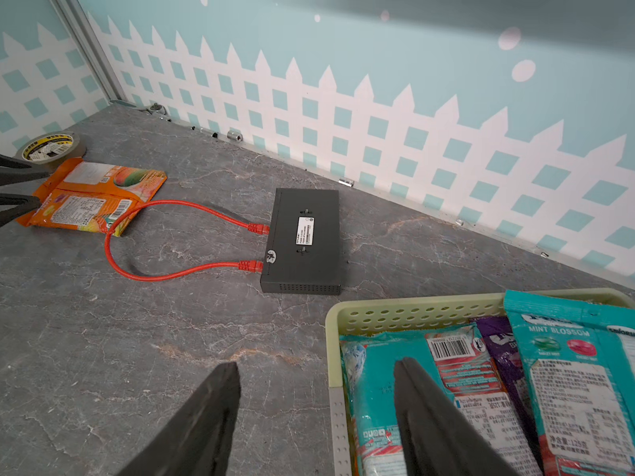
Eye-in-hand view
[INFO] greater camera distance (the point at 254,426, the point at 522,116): The point at 522,116.
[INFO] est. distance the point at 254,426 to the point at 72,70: 77.9 cm.
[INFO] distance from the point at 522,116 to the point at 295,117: 33.5 cm.
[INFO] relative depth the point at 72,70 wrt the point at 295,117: 10.3 cm.
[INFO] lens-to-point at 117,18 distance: 51.3 cm.
